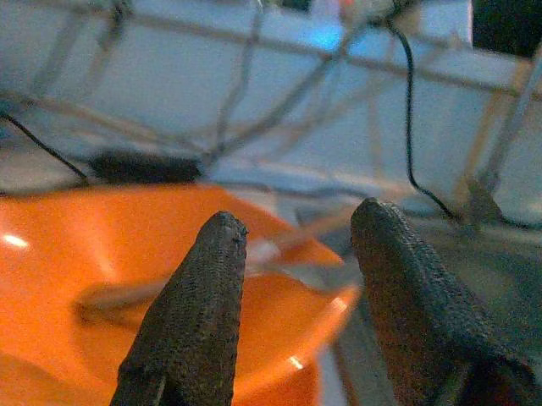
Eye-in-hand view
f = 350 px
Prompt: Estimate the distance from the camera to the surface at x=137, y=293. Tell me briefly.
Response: Roughly 21.0 centimeters from the viewpoint.

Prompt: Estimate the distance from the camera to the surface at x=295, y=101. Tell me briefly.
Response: Roughly 45.9 centimeters from the viewpoint.

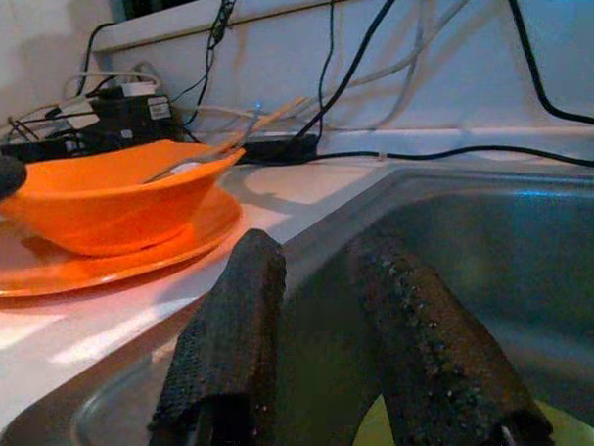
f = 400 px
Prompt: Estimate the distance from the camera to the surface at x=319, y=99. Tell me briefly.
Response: Roughly 52.0 centimeters from the viewpoint.

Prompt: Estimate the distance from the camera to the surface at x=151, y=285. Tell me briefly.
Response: Roughly 24.3 centimeters from the viewpoint.

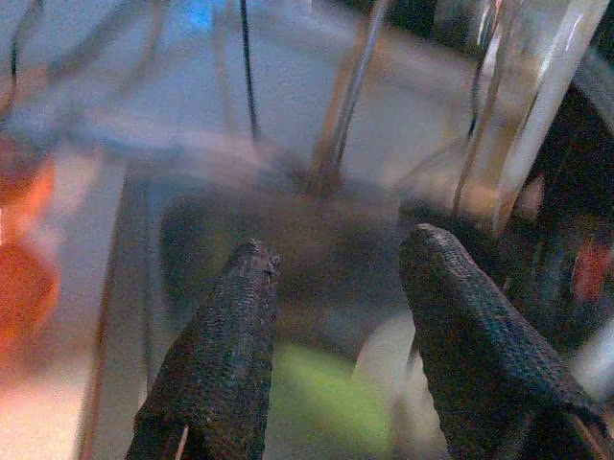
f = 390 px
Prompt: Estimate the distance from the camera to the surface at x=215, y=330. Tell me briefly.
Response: Roughly 6.6 centimeters from the viewpoint.

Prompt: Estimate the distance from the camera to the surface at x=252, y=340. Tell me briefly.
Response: Roughly 6.7 centimeters from the viewpoint.

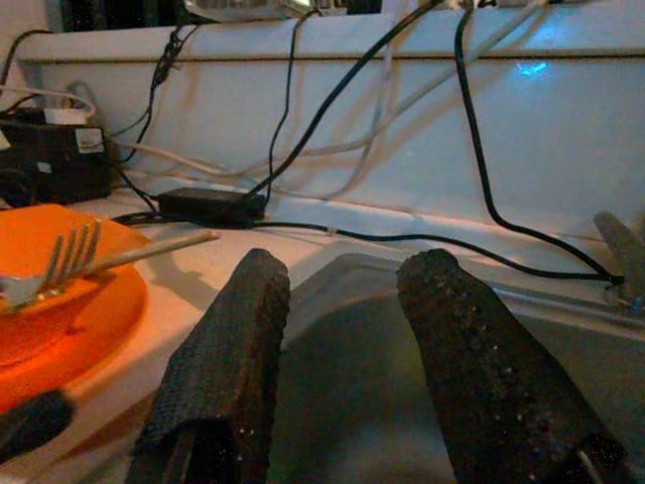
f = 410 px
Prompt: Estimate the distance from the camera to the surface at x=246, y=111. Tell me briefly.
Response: Roughly 50.5 centimeters from the viewpoint.

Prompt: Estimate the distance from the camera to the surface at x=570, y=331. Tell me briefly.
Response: Roughly 32.7 centimeters from the viewpoint.

